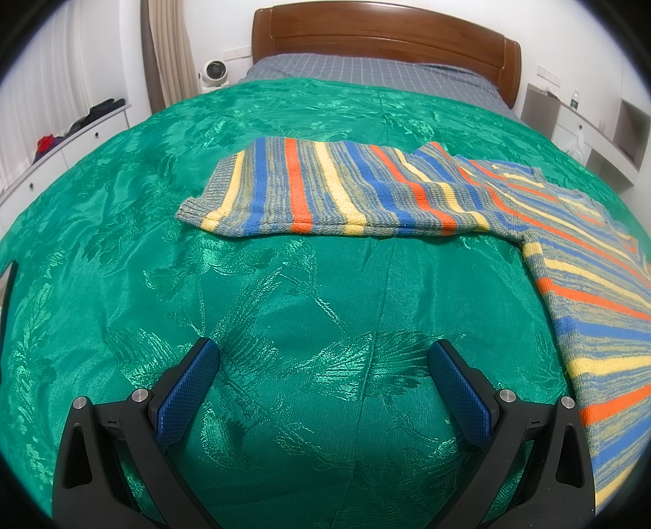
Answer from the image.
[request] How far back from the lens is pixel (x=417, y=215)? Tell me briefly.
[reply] 142 millimeters from the camera.
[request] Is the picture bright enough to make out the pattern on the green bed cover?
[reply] Yes, the room is brightly lit and the leafy pattern shows clearly.
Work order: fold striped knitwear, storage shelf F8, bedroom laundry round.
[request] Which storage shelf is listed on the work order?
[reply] Shelf F8
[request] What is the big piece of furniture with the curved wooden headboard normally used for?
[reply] Sleeping or resting
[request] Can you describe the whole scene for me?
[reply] A striped knitted garment lies spread out on a bed with a shiny green, leaf-patterned cover. Behind it are a curved wooden headboard and white furniture on both sides of the room. Two dark gripper fingers with blue pads reach in from the bottom of the view.
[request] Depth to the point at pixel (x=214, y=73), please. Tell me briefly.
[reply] That's 1269 millimeters.
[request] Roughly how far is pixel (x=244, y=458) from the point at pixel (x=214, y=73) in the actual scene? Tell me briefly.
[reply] Looks like 2054 millimeters.
